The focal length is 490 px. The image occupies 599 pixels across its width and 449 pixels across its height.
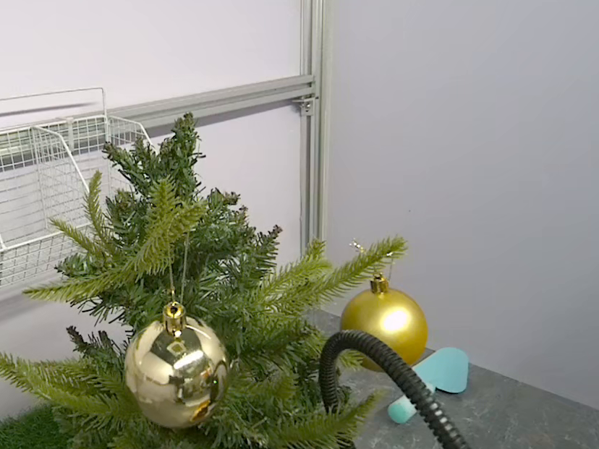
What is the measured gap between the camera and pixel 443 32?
82.3cm

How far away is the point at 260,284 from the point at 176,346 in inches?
5.74

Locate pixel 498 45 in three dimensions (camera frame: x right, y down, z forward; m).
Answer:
(0.247, -0.221, 0.786)

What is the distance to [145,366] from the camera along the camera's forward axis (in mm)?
234

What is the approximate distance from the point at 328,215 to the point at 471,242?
0.259m

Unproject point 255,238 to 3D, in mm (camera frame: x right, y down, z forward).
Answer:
(-38, 11, 406)

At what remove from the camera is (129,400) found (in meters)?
0.322

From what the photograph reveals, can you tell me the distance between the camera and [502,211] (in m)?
0.816

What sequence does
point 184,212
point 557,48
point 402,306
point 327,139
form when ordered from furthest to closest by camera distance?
1. point 327,139
2. point 557,48
3. point 402,306
4. point 184,212

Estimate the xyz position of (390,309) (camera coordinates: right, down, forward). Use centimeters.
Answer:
(5.7, 5.6, 36.4)

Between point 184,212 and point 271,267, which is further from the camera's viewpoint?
point 271,267

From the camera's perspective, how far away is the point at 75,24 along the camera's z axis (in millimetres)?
578

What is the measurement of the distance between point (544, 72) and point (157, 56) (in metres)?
0.502

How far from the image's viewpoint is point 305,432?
31.8 cm

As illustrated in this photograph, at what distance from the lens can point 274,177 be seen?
3.081ft

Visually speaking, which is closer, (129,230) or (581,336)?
(129,230)

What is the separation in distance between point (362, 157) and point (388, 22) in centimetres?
20.2

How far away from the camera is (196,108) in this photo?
74.1 centimetres

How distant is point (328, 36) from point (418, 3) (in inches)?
6.17

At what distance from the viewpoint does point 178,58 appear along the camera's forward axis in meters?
0.719

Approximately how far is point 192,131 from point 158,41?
411mm

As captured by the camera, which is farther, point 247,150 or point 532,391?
point 247,150

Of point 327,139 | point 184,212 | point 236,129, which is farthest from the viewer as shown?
point 327,139
